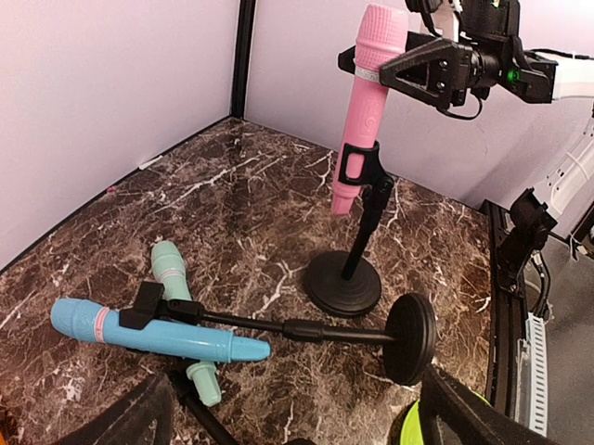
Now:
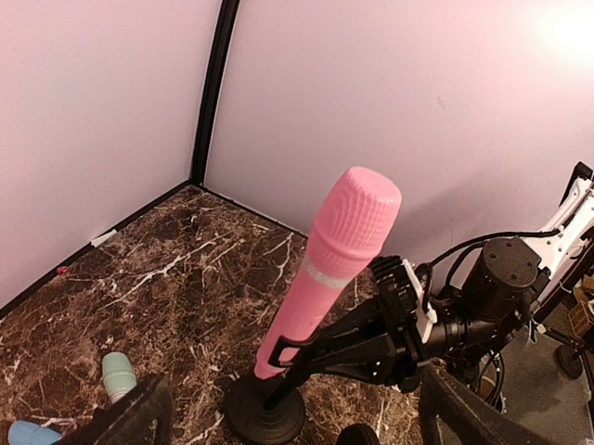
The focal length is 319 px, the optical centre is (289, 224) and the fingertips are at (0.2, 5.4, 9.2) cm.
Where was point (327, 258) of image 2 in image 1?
[367, 55]
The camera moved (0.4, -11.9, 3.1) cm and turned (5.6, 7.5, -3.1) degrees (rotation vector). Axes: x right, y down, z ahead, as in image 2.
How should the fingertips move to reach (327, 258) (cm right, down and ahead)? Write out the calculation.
In image 1: (367, 55)
Lens distortion: too large to triangulate
Estimated depth ≈ 18.1 cm
Right of the camera = (x - centre x) × depth / focal length = (327 - 289) × 18.1 / 319 = 2.2 cm
Down from the camera = (y - centre y) × depth / focal length = (258 - 224) × 18.1 / 319 = 1.9 cm
From the fingertips = (right, down, depth) - fingertips = (2.2, 1.9, 18.1) - (0.2, 5.4, 9.2) = (2.0, -3.5, 8.9) cm
Is that point where the fingertips would close? no
